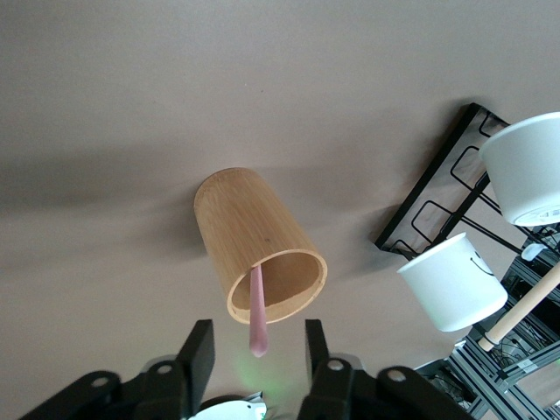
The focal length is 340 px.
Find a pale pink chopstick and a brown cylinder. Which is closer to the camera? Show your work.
Pale pink chopstick: pixel (255, 310), depth ≈ 17.6 cm
Brown cylinder: pixel (255, 246), depth ≈ 23.9 cm
Comparison: 17.6 < 23.9
Closer to the camera: pale pink chopstick
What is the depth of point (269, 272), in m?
0.31
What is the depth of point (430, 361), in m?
0.90
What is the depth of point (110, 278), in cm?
34.2
